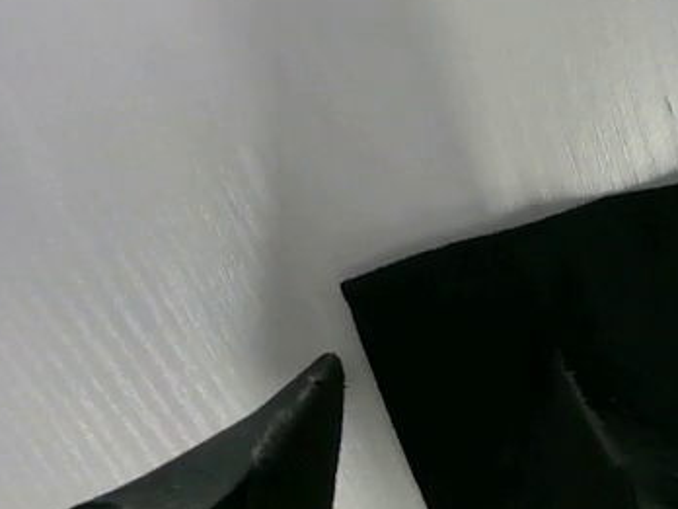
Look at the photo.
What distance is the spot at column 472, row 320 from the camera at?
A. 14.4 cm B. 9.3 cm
A.
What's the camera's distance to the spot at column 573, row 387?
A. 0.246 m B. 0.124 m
B.
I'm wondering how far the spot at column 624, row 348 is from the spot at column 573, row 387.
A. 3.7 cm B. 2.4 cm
B.
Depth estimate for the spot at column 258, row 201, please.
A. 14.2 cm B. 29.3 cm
A.
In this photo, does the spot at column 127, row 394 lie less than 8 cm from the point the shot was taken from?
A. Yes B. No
B.
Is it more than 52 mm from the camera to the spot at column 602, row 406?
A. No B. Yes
B.
